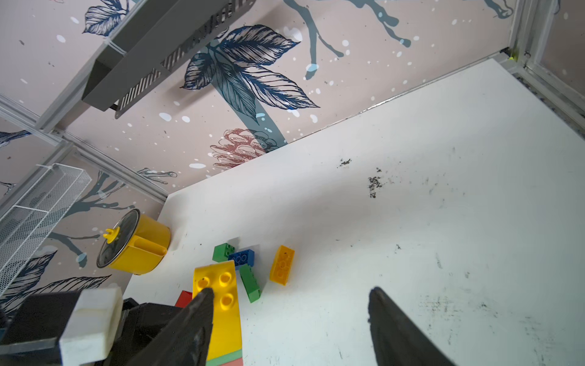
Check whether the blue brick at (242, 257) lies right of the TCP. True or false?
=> false
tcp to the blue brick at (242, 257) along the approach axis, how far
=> 280 millimetres
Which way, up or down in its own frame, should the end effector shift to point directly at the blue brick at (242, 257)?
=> down
